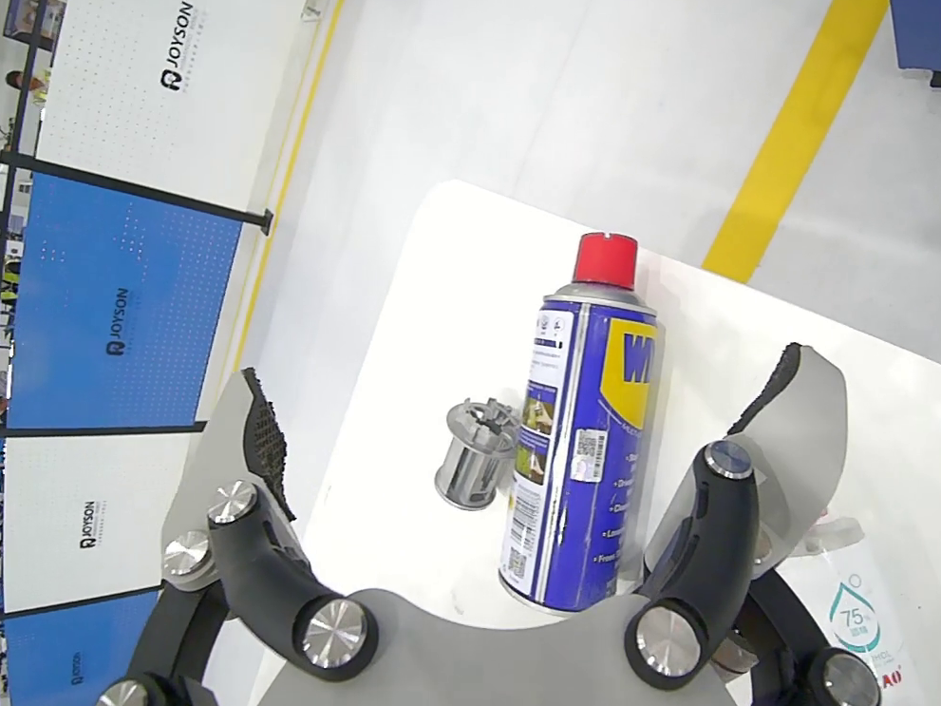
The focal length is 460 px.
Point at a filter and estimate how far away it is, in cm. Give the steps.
Location: (473, 457)
Edges: (466, 509), (487, 401)
Apparent size = sqrt((487 - 466)^2 + (509 - 401)^2) = 110 px
Physical size: about 7.2 cm
Depth = focal length * physical size / apparent size = 460 * 7.2 / 110 = 30.1 cm
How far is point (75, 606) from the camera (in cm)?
279.1
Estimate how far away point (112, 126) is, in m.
2.04
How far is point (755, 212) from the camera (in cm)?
90.5
